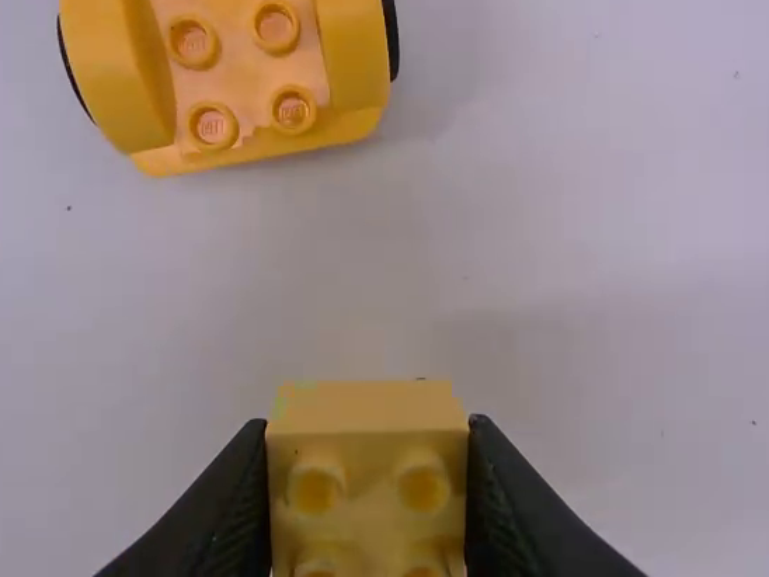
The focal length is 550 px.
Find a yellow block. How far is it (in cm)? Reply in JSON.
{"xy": [223, 25], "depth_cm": 10.3}
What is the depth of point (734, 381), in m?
0.147
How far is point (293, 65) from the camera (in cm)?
10.5
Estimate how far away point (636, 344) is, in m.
0.143
